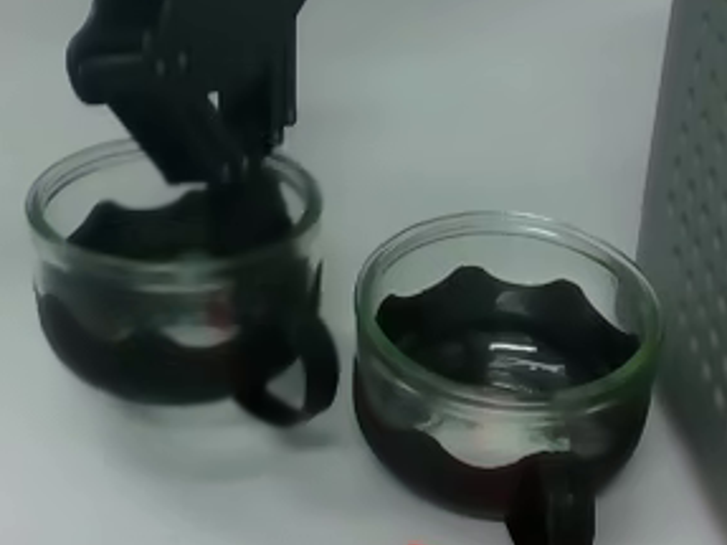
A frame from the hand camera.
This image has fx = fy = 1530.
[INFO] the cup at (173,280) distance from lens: 35.7 cm.
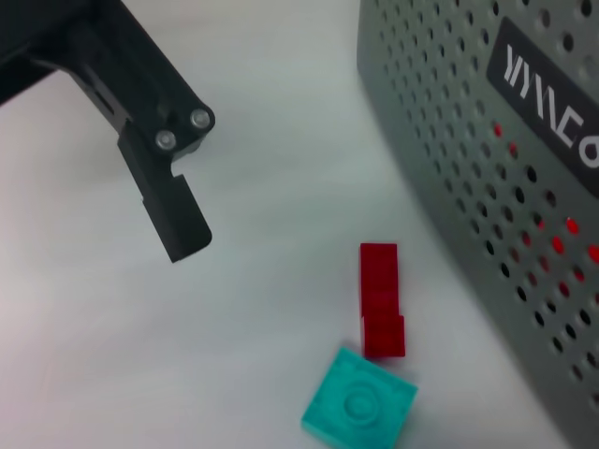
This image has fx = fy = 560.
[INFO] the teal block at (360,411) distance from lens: 20.3 cm.
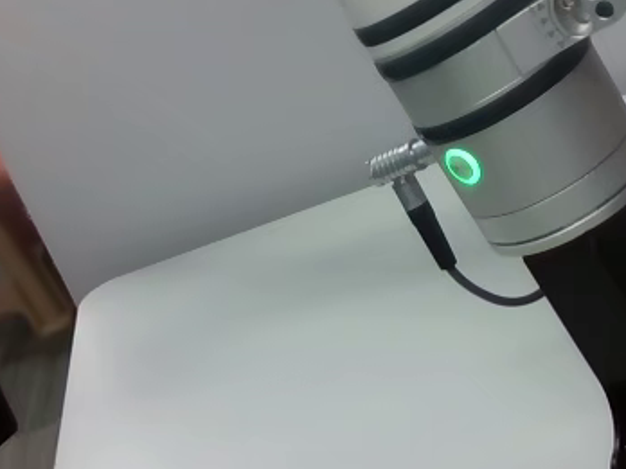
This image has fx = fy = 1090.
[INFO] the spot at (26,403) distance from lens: 230.7 cm.
